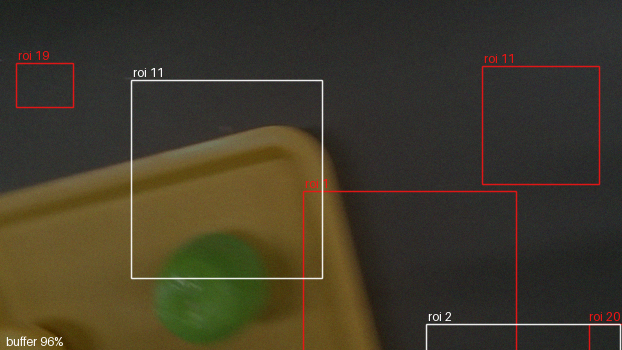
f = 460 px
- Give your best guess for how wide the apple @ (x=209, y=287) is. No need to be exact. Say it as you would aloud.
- seventy-nine millimetres
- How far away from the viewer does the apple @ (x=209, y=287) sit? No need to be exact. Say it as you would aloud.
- two hundred seventy-eight millimetres
